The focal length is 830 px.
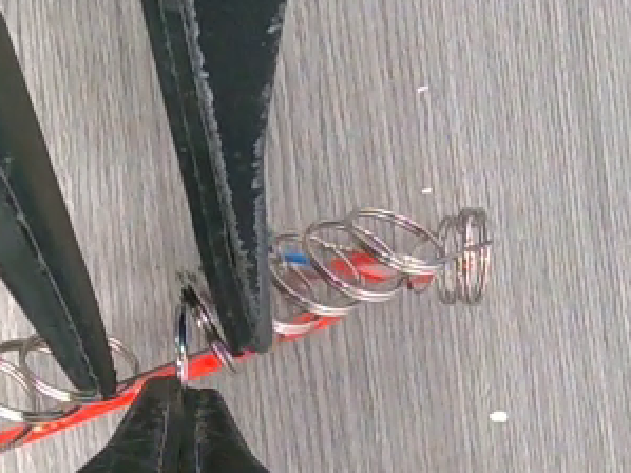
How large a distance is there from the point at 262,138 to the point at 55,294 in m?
0.037

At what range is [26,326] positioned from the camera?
26.0 cm

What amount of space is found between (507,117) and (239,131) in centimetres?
20.6

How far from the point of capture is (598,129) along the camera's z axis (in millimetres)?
303

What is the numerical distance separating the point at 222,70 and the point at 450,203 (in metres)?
0.198

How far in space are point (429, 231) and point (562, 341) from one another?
0.059 m

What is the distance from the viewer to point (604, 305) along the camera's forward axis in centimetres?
29.7

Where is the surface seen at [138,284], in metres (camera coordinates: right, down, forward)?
(-0.059, 0.016, 0.269)

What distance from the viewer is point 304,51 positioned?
286 millimetres

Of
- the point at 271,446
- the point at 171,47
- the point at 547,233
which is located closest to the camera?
the point at 171,47

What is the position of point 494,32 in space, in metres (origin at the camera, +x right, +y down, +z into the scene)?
(0.060, -0.069, 0.299)

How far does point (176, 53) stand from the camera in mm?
97

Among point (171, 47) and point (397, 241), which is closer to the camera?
point (171, 47)

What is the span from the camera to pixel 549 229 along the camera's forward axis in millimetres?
296

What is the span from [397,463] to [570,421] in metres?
0.061

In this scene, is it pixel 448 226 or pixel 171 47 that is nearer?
pixel 171 47

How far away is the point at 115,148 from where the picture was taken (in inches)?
10.68

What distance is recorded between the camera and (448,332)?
0.286 meters

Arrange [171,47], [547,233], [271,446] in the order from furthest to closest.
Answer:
[547,233] → [271,446] → [171,47]

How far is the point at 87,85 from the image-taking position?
0.890ft

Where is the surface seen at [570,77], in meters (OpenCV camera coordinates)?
(0.086, -0.054, 0.302)

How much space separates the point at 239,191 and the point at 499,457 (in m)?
0.204

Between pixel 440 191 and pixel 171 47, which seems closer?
pixel 171 47
